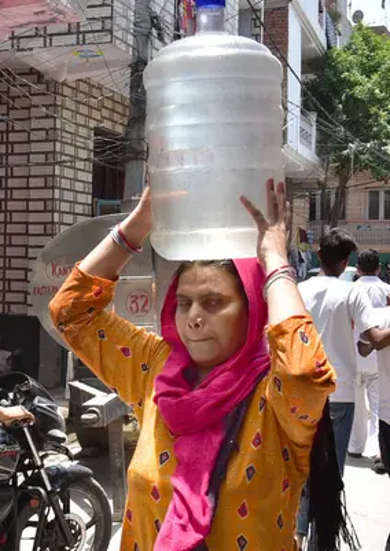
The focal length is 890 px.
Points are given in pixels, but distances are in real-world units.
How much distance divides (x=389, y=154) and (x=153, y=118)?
26.6 m

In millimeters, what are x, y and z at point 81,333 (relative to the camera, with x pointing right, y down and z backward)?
(-301, 154, -2371)

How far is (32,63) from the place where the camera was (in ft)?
37.9

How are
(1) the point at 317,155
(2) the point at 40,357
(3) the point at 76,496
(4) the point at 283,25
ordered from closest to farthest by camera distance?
1. (3) the point at 76,496
2. (2) the point at 40,357
3. (4) the point at 283,25
4. (1) the point at 317,155

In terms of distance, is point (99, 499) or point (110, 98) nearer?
point (99, 499)

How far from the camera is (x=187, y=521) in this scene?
193cm

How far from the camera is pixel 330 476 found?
7.18 ft

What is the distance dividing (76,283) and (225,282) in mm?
486

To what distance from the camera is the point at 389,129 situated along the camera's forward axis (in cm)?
2823

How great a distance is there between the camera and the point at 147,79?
2764 mm

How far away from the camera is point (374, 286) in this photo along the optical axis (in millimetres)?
8176

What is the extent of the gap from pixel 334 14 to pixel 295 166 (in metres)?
11.9

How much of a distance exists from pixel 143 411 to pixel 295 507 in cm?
46

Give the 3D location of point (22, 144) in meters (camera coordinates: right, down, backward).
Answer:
(-2.31, -1.75, -12.12)

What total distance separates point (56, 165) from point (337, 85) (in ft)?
60.9

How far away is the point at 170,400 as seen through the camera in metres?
2.06

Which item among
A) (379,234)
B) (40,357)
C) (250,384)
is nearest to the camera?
(250,384)

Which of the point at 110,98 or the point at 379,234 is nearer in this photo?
the point at 110,98

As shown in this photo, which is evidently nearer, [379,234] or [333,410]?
[333,410]

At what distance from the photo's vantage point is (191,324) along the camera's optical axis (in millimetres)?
2093

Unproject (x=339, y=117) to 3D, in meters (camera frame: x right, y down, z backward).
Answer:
(4.62, -5.02, -28.64)

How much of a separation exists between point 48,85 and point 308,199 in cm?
2513

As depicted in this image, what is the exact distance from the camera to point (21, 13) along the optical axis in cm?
935
